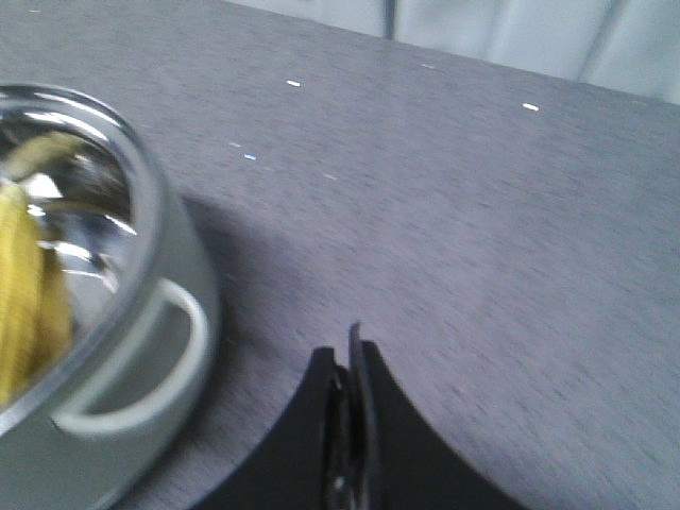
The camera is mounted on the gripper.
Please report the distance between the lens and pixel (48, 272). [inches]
12.6 inches
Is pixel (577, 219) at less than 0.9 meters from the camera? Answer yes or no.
yes
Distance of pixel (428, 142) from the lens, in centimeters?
45.8 centimeters
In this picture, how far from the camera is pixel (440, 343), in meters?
0.348 meters
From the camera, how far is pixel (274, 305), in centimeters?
36.8 centimeters
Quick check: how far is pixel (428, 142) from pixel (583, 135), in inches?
5.3 inches
